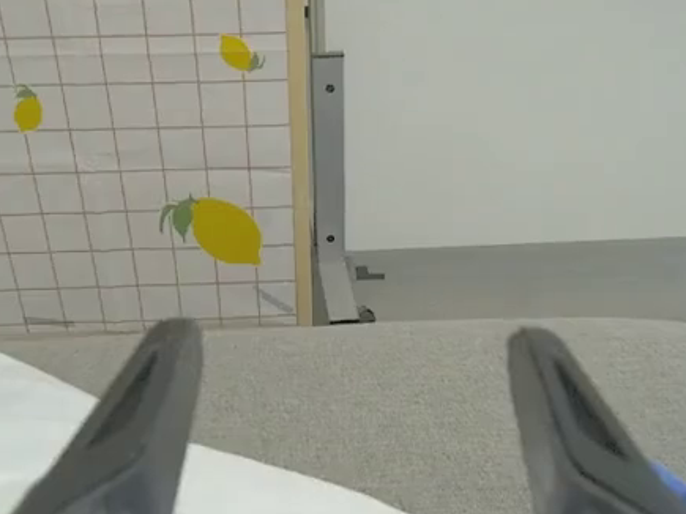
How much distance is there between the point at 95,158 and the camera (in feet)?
2.880

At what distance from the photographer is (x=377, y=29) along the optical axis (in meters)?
0.991

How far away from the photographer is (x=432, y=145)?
1070 millimetres

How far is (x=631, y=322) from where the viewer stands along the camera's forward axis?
0.495 metres

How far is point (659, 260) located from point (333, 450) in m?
1.059

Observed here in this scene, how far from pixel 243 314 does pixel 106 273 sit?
0.578 feet

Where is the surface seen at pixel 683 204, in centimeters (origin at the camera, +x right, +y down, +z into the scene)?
(49.6, -7.5, 113.6)

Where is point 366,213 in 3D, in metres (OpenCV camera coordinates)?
(0.036, -0.060, 1.110)

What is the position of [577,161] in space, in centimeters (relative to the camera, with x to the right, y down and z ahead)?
(33.0, -13.2, 109.4)

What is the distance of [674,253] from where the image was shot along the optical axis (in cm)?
128.7

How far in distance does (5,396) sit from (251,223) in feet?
2.198

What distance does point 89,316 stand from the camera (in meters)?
0.971

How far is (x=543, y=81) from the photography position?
103.8 centimetres

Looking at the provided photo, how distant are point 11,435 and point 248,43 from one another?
0.650m

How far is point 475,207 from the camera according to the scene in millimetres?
1117

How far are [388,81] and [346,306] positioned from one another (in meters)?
0.301

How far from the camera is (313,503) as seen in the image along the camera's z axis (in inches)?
10.27
